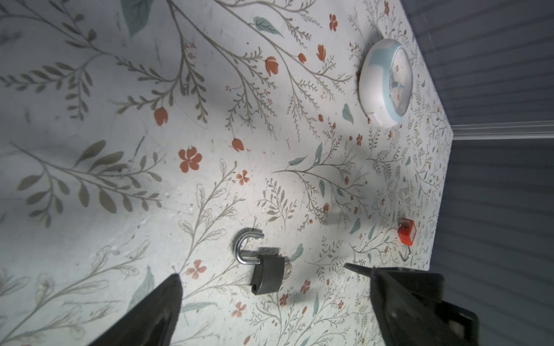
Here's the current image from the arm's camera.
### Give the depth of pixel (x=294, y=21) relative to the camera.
Around 186 millimetres.

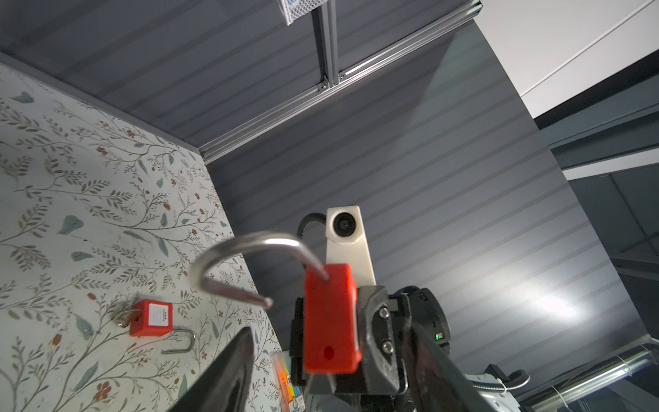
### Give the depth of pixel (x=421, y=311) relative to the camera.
Around 264 millimetres.

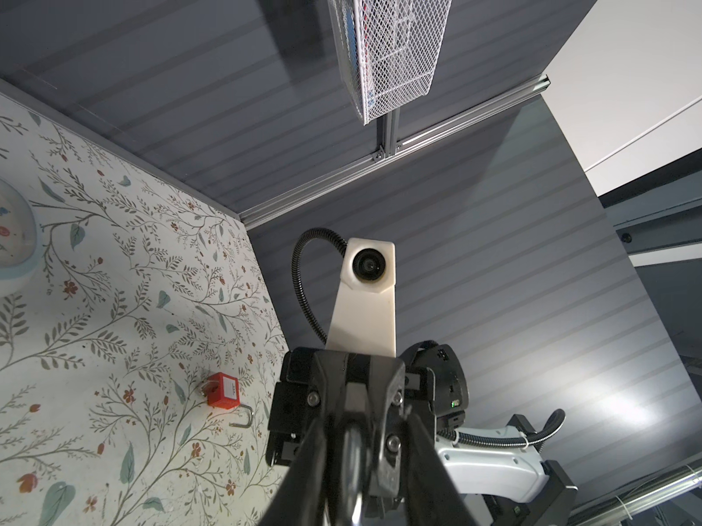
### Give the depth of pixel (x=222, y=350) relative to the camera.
Around 497 millimetres.

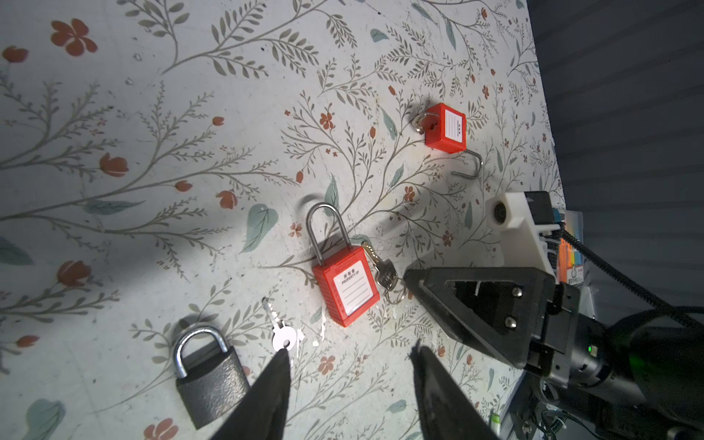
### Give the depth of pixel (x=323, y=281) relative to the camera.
Around 181 millimetres.

